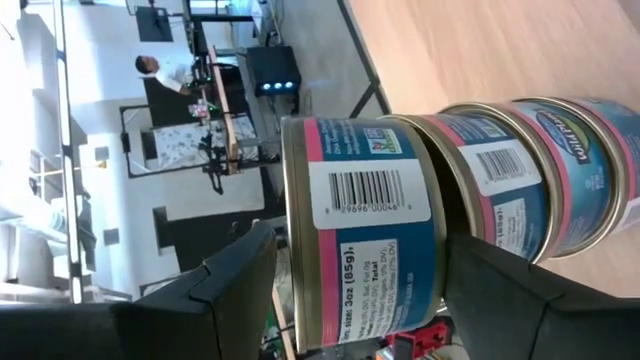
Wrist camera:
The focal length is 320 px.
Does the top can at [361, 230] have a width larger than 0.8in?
yes
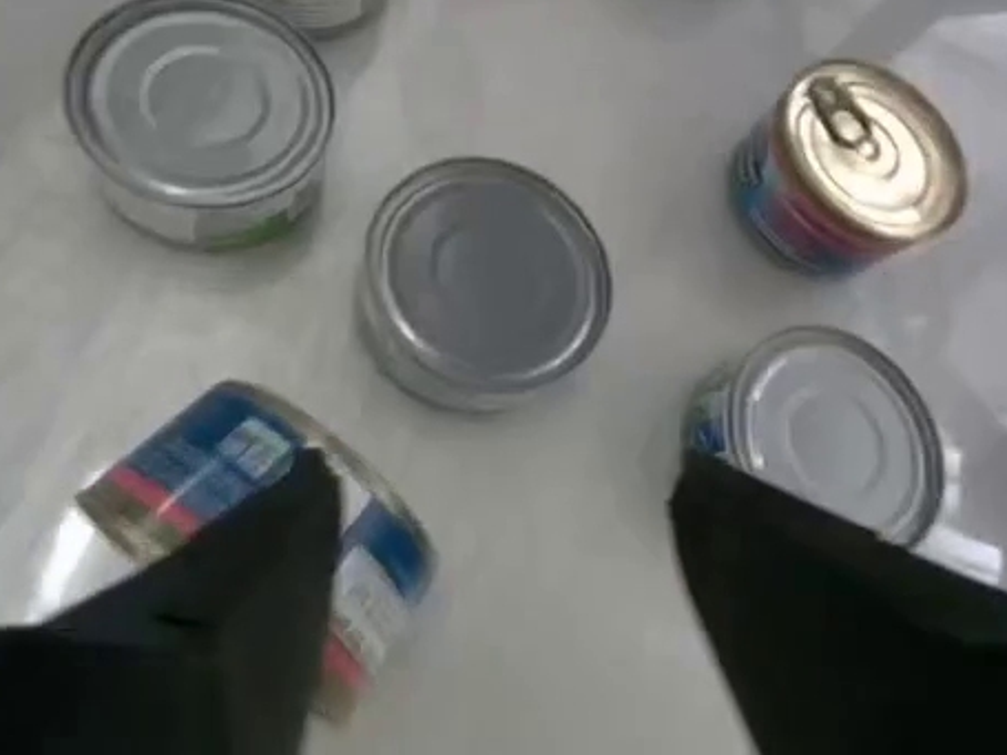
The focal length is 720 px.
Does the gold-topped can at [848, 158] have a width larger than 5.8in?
no
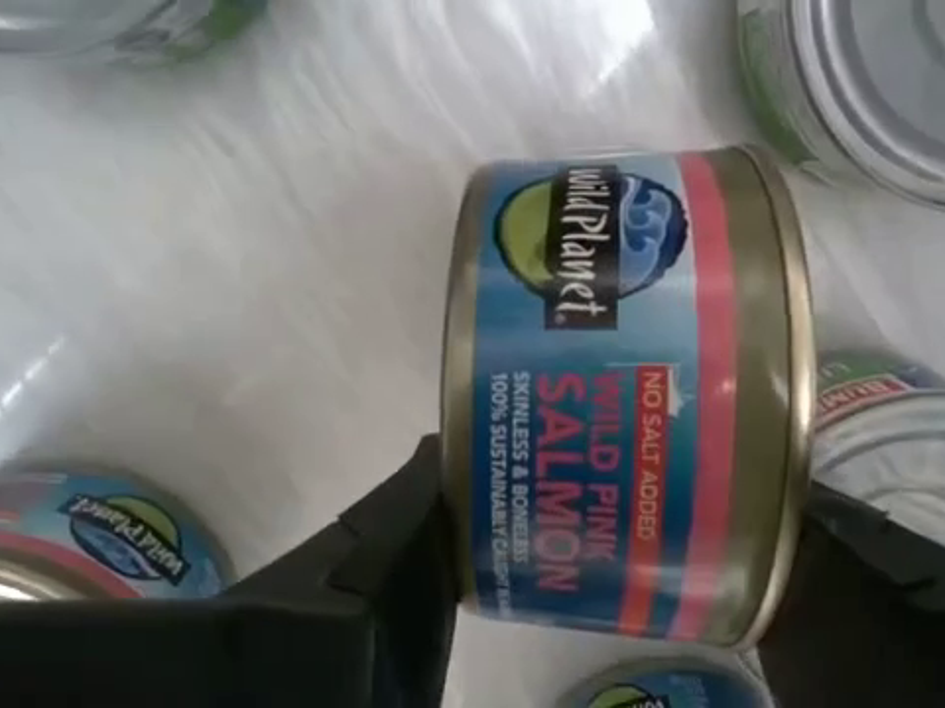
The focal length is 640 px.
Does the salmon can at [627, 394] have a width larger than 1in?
yes
